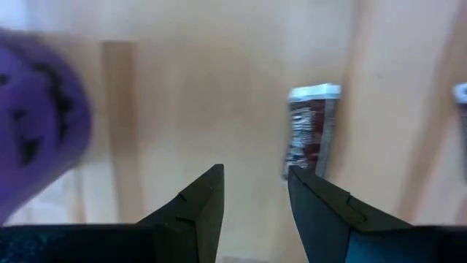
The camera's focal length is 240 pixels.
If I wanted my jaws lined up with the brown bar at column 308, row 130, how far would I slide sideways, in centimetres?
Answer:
Right by 4 cm
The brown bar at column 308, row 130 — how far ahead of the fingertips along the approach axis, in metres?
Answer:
Around 0.05 m
